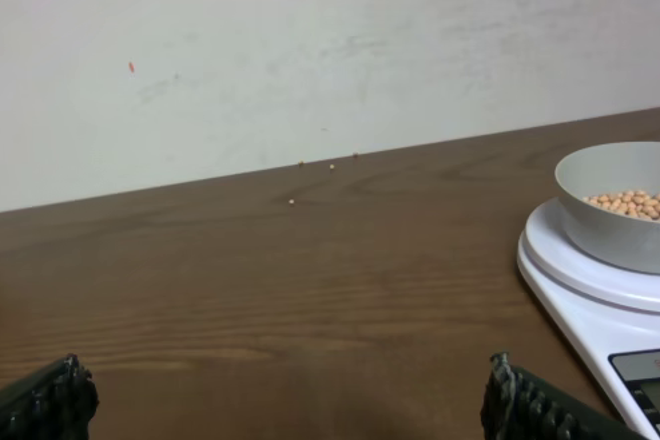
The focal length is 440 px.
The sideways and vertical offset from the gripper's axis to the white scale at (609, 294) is 0.202 metres to the right and 0.082 metres down.
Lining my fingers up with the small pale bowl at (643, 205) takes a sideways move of 0.262 metres to the right.
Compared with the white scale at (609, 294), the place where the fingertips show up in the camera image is lower.
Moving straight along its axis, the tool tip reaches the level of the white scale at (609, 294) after 0.157 metres.
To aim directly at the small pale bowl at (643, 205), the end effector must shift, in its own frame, down.
